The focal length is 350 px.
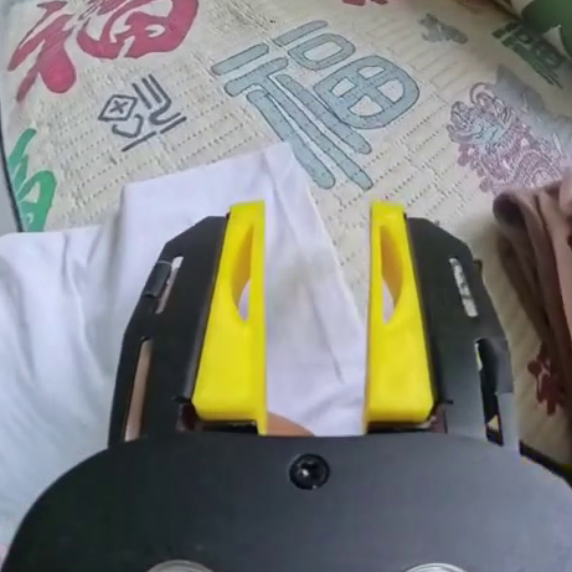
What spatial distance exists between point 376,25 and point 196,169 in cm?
33.4

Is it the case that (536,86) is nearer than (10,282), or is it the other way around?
(10,282)

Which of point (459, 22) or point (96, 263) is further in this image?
point (459, 22)

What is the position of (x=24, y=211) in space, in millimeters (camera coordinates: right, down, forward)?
(-270, -59, 299)

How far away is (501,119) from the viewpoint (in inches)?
13.67

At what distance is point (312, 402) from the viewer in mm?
276

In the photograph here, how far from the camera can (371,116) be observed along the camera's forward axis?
0.34 metres

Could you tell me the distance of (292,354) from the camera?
28.4 cm

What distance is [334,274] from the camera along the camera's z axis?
0.984 feet

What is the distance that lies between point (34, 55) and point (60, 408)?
0.46 m

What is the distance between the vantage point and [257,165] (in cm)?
32.3

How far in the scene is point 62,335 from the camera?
25.8 cm

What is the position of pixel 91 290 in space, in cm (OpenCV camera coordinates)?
(-16.9, 1.2, 28.5)

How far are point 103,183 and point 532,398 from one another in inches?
18.04

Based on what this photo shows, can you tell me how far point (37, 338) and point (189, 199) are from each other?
18.3cm

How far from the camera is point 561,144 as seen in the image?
34.1 cm

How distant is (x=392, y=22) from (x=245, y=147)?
0.31 metres

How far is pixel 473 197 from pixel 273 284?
0.22 metres

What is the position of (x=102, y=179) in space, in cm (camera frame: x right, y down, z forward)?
(-18.5, -9.6, 31.2)

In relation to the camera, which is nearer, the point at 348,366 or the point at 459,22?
the point at 348,366

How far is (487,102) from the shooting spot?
353mm
